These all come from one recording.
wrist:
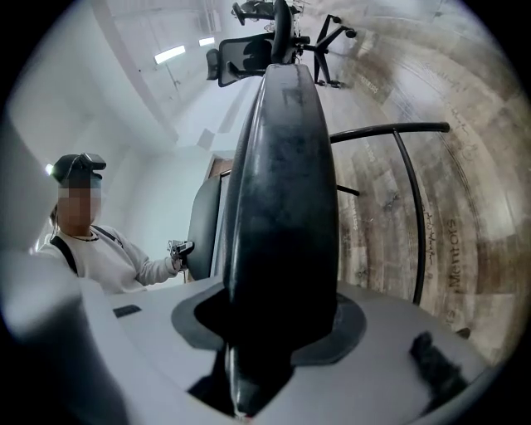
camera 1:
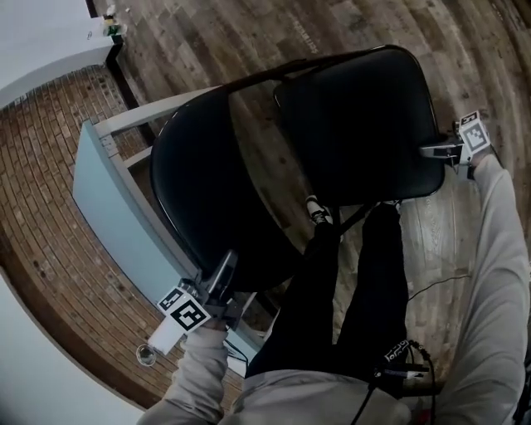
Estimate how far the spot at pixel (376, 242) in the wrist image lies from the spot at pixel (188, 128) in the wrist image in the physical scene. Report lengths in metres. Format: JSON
{"result_m": 3.45}

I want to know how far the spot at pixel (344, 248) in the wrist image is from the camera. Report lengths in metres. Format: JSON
{"result_m": 0.61}

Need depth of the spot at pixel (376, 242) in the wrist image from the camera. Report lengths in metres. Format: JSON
{"result_m": 0.39}

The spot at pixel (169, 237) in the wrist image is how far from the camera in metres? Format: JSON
{"result_m": 1.46}

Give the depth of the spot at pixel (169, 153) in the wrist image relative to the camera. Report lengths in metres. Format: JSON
{"result_m": 1.93}

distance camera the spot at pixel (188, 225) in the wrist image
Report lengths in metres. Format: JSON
{"result_m": 1.52}

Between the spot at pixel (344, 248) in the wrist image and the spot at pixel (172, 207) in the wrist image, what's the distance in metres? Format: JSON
{"result_m": 2.10}

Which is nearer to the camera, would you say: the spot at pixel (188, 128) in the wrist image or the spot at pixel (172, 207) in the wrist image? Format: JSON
{"result": "spot at pixel (172, 207) in the wrist image"}

